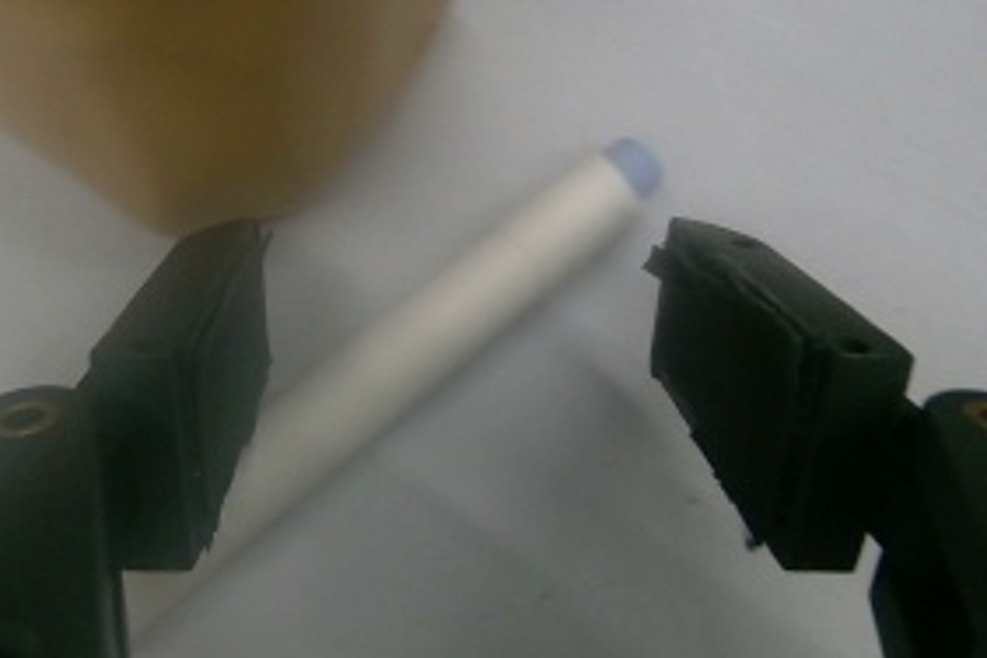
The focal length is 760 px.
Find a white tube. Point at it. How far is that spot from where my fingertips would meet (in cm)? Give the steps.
Where the fingertips would meet: pixel (461, 296), depth ~ 11.2 cm
White tube: pixel (334, 414), depth ~ 10.6 cm
Ahead = object depth - fingertip depth = 10.6 - 11.2 = -0.6 cm
Right of the fingertips ~ -1.8 cm
Down from the fingertips ~ 1.6 cm
Total distance = sqrt(ahead**2 + right**2 + down**2) = sqrt((-0.6)**2 + (-1.8)**2 + 1.6**2) = 2.5 cm
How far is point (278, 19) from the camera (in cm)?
7.7
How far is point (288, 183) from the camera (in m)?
0.11
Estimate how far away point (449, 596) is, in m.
0.10
